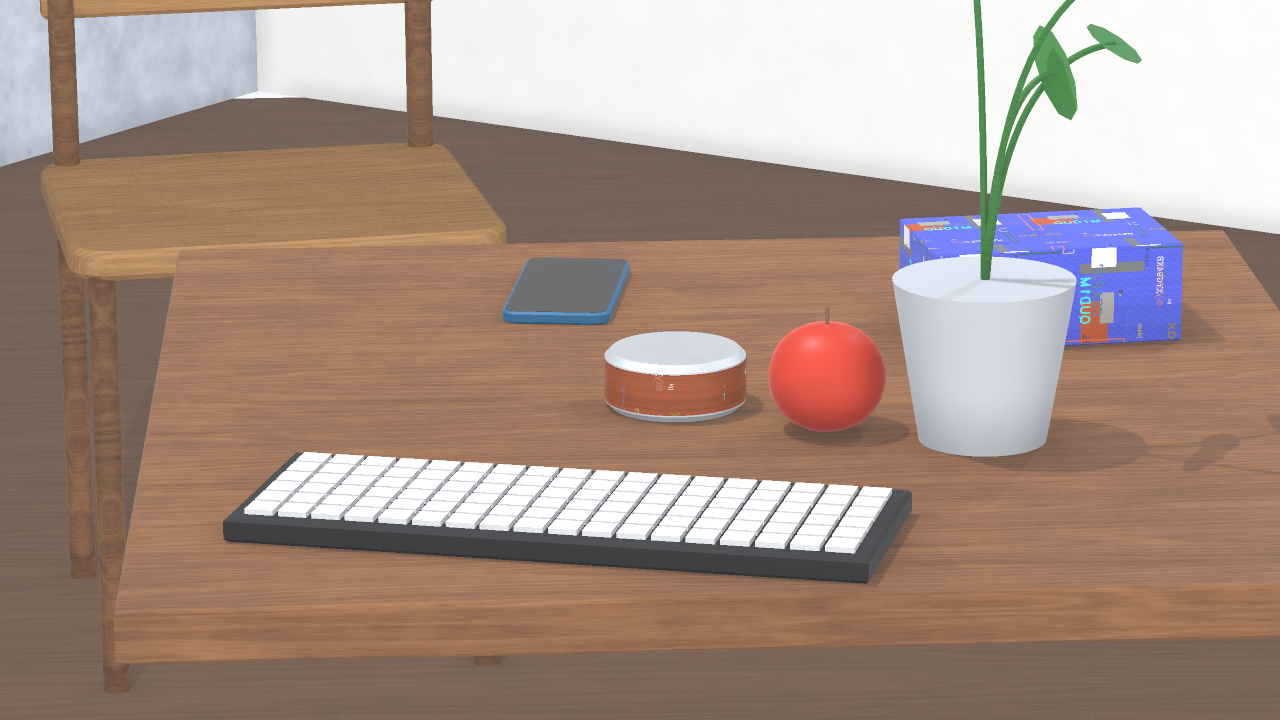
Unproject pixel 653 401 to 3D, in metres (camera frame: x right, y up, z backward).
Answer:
(0.008, -0.025, -2.807)

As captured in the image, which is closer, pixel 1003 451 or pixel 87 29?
pixel 1003 451

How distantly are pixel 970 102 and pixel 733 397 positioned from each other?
405.1 cm

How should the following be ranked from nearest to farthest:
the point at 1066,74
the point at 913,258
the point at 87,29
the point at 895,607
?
the point at 895,607 < the point at 1066,74 < the point at 913,258 < the point at 87,29

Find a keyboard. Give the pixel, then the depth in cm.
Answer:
(574, 517), 257.5 cm

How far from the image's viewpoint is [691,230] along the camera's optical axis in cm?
664.9

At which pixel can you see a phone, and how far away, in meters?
(566,291), 3.077 meters

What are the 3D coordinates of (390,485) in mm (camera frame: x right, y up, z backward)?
(-138, -70, -2635)

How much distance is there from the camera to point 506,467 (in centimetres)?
266.6

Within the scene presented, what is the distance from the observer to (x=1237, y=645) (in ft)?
16.115

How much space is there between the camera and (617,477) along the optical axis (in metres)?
2.646

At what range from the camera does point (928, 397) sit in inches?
107.91

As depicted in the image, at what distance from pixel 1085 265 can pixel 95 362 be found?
75.89 inches

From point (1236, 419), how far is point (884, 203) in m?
3.994

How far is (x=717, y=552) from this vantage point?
2528 millimetres

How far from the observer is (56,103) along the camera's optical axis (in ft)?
16.446

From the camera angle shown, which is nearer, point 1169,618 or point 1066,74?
point 1169,618

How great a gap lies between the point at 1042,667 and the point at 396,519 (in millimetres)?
2349

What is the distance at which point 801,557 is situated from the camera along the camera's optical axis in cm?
251.8
